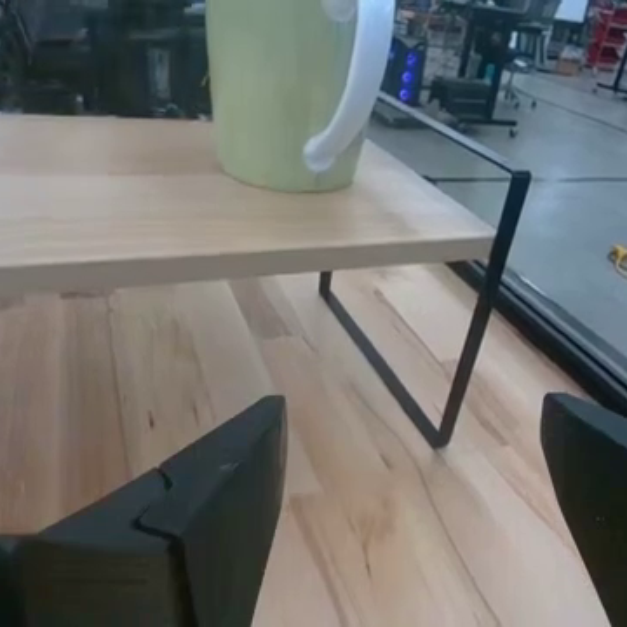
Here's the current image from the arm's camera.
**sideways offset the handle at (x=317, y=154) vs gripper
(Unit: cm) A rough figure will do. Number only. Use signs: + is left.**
3

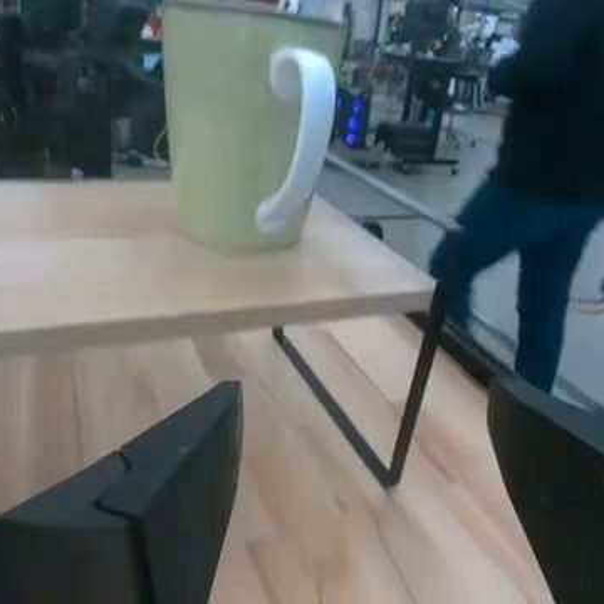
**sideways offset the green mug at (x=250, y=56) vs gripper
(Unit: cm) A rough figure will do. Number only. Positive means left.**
4

